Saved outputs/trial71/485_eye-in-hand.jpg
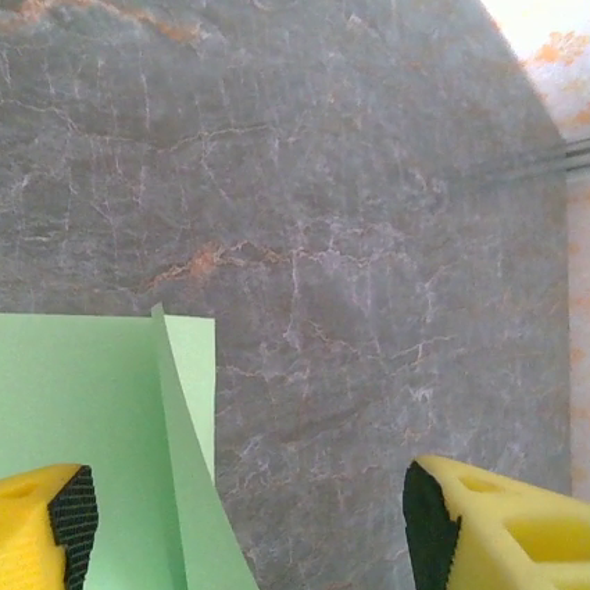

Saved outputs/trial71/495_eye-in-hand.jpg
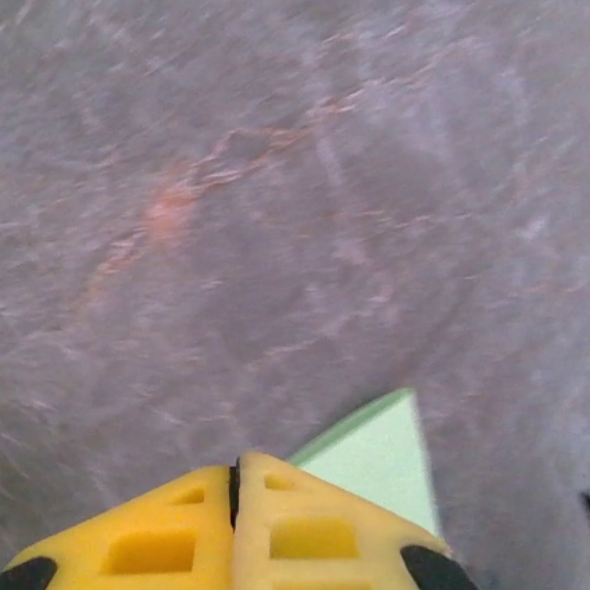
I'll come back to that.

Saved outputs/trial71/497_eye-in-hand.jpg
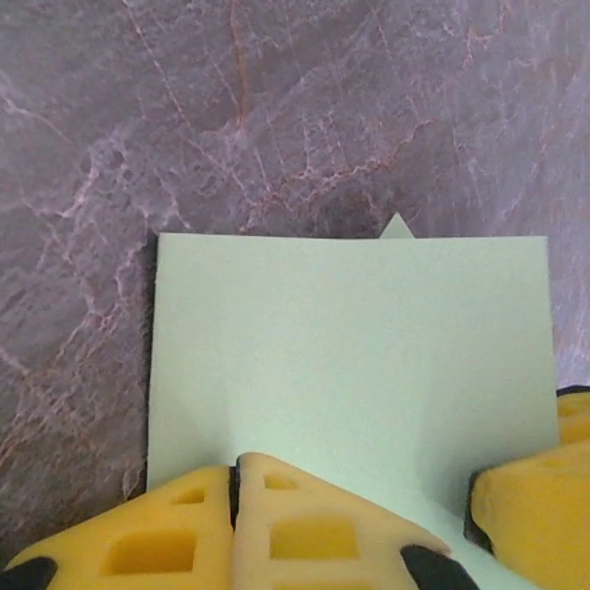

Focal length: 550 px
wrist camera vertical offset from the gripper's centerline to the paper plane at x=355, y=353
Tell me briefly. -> A correction of 14 millimeters up.
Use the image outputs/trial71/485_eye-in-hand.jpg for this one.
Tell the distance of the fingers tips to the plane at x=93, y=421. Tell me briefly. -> It measures 111 millimeters.
